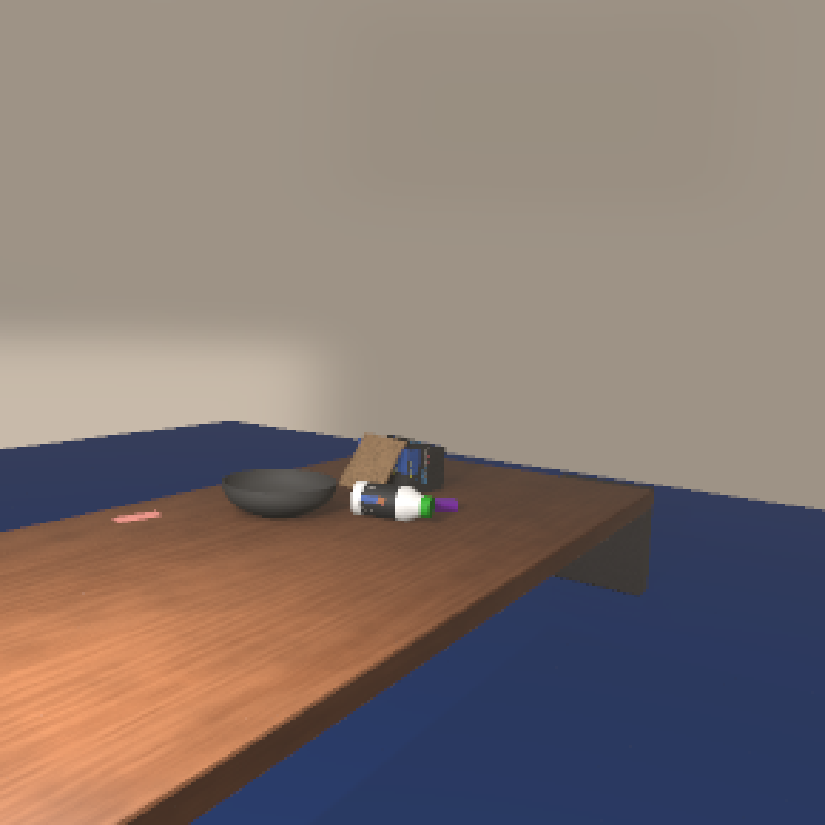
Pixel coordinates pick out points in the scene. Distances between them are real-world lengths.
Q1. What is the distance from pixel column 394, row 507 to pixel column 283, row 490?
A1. approximately 7.6 inches

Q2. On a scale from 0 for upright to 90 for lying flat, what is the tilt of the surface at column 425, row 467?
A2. approximately 0 deg

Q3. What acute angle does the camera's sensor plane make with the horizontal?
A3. approximately 83 deg

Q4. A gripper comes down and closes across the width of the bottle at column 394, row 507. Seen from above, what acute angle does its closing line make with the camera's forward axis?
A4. approximately 20 deg

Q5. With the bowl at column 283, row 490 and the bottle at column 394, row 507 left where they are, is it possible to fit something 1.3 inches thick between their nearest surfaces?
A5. no

